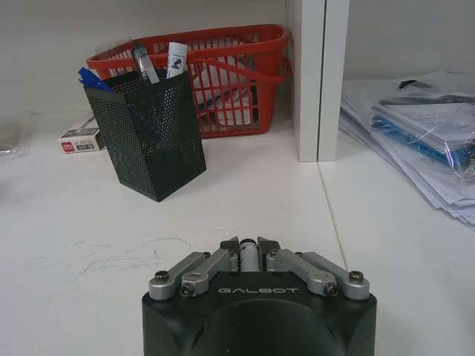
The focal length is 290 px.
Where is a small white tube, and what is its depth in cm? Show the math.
Position in the image: (177, 50)
Edge pixels: (176, 75), (178, 43)
Size in pixels = √((178 - 176)² + (75 - 43)²) = 32 px
True size ≈ 2.7 cm
Depth = focal length × true size / size in pixels = 290 × 2.7 / 32 = 24.5 cm
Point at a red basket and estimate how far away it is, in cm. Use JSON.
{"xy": [236, 63], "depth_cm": 32.5}
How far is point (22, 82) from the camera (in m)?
0.55
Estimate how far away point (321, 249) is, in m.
0.22
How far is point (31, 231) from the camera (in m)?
0.27
